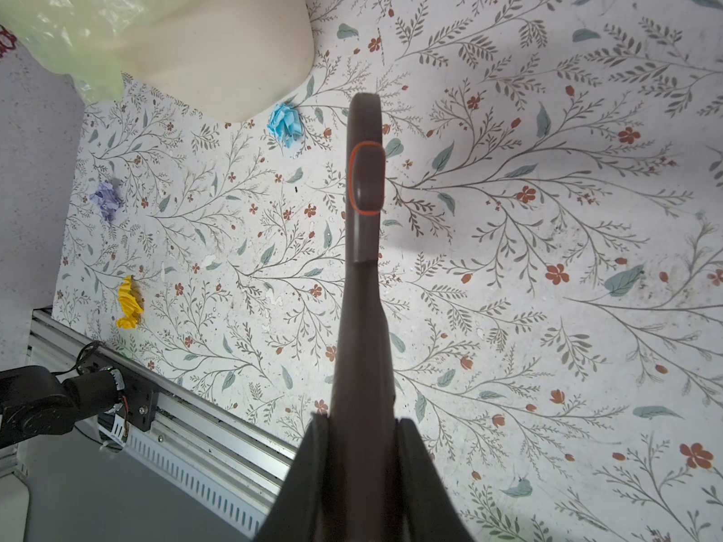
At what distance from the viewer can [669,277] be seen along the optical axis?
0.817 ft

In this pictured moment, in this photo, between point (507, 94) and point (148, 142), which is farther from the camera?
point (148, 142)

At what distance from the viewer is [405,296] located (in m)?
0.336

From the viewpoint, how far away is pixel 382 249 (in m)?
0.347

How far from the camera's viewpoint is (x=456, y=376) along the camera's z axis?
31.2 cm

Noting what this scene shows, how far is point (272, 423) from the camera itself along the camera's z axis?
40.0cm

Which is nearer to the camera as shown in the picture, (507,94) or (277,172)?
(507,94)

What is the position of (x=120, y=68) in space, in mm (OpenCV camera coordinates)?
(-223, -176, 279)

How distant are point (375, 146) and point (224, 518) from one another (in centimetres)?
50.9

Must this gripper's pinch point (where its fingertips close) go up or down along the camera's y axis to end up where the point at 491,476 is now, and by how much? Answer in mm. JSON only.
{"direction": "down", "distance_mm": 139}

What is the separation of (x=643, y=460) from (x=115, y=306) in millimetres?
732

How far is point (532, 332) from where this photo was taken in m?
0.287

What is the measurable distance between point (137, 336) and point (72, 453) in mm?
274

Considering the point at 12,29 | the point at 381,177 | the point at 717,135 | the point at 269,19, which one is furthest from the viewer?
the point at 269,19

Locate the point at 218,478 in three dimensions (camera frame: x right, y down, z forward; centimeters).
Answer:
(-19.9, 27.2, 43.1)

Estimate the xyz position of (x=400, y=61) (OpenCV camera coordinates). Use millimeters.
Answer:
(46, -228, 346)

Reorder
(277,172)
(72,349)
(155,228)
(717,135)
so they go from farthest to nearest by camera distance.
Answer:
(72,349), (155,228), (277,172), (717,135)

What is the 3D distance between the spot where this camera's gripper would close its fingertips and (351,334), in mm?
31

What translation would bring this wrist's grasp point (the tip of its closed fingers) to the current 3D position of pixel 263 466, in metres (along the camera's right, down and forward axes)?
(-0.127, 0.192, 0.308)

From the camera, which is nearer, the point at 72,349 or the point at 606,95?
the point at 606,95

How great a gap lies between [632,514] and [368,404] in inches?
12.58

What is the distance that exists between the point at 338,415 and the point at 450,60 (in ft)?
1.185

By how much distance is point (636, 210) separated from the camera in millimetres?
258

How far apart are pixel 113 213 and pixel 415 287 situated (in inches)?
22.31

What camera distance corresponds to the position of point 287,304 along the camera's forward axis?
1.301 feet

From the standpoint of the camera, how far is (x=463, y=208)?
31.4 cm

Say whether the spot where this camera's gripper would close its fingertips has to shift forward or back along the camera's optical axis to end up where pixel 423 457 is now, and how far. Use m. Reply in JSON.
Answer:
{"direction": "back", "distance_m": 0.020}
